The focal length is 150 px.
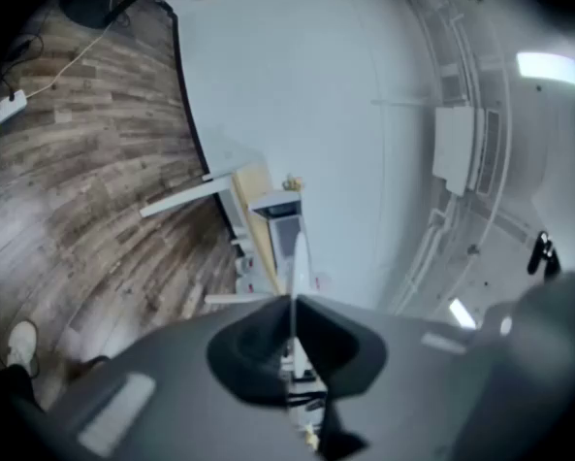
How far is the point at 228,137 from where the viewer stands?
4.159 feet

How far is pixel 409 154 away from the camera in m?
1.380

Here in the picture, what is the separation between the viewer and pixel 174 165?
100.2cm

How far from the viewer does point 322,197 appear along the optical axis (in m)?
1.660

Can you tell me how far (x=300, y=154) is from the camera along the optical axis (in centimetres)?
139.3

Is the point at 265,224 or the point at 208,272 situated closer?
the point at 265,224

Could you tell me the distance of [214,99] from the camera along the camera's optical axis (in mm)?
1046

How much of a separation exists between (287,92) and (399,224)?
7.608 feet

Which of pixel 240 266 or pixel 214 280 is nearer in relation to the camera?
pixel 214 280

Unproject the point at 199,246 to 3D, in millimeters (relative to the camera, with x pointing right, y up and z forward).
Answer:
(-820, -160, 1248)

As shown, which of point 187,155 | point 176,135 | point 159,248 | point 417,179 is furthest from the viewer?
point 417,179

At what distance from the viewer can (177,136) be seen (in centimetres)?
102.3

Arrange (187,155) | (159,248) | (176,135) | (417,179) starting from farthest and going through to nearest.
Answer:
(417,179)
(187,155)
(176,135)
(159,248)

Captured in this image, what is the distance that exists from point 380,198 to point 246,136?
1.774 m

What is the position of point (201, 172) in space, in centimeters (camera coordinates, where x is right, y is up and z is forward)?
(-94.7, 62.6, 139.9)

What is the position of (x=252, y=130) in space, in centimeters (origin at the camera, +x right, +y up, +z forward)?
(-35.1, 98.2, 124.4)

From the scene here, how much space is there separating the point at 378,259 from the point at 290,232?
6.943 ft

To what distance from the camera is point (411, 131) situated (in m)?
1.224

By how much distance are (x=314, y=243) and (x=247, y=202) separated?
4.965 feet

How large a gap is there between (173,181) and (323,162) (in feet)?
4.729

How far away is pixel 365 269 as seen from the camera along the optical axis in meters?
2.419

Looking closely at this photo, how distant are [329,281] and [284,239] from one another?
1670mm

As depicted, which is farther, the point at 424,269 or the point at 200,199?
the point at 424,269
